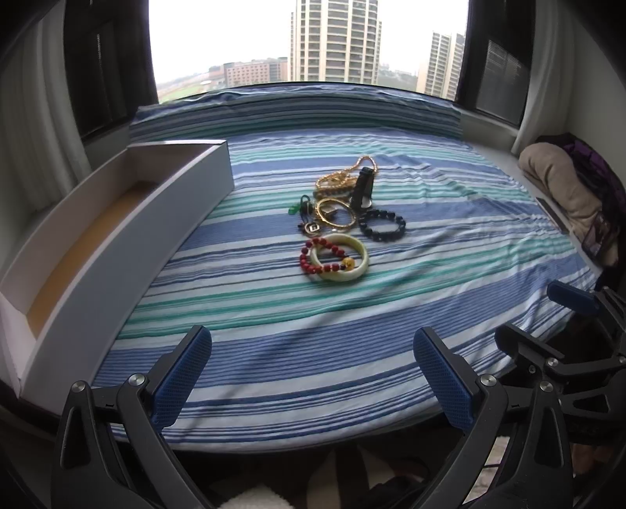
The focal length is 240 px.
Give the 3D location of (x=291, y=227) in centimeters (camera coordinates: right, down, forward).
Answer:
(-2.9, -4.7, 35.8)

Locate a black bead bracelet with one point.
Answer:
(382,224)

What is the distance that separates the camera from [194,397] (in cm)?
19.2

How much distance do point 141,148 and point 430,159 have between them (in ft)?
2.365

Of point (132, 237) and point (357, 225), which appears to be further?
point (357, 225)

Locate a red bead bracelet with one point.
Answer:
[318,256]

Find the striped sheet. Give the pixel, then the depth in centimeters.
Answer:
(313, 313), 26.2 centimeters

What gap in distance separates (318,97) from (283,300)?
2.090ft

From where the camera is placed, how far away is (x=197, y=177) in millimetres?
321

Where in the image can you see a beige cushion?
[559, 184]

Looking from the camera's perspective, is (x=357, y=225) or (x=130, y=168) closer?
(x=357, y=225)

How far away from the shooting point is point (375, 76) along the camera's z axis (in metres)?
0.715

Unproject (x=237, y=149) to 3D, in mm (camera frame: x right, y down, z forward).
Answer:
(-188, -280, 556)

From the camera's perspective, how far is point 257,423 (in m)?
0.183

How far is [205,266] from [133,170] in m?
0.393

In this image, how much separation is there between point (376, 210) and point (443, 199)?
0.176 metres

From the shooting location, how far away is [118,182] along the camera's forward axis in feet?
1.356

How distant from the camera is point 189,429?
0.553 feet

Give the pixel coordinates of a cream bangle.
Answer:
(340, 259)

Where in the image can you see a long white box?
(98,251)

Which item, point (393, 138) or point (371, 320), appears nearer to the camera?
point (371, 320)

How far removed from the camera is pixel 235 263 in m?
0.310

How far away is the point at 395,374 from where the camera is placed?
21.7cm
